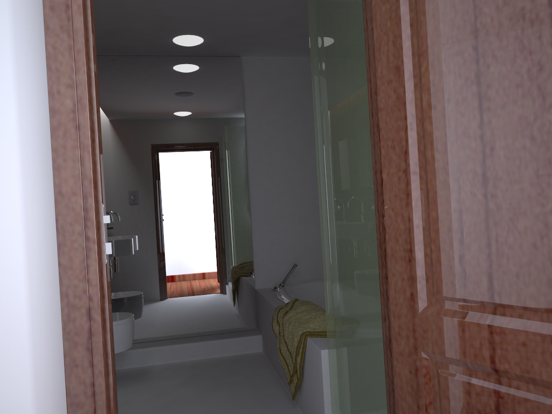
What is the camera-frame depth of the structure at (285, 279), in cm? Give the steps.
Edges: (297, 264), (274, 290)
True span across the view: about 27.3 cm
Span in the image = sqrt((297 - 274)^2 + (290 - 264)^2) = 35 px
Focal length: about 480 px
Depth = focal length * true span / span in the image = 480 * 27.3 / 35 = 374.4 cm
